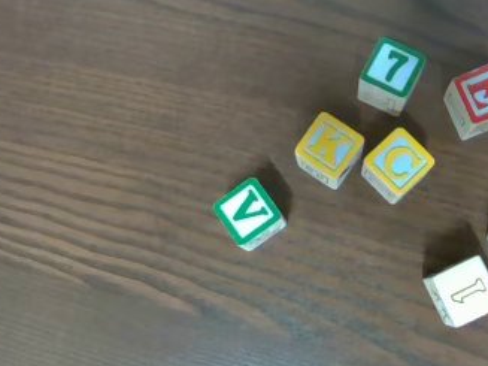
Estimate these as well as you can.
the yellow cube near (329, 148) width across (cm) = 3.4
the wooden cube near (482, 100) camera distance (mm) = 273
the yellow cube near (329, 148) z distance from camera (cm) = 27.7
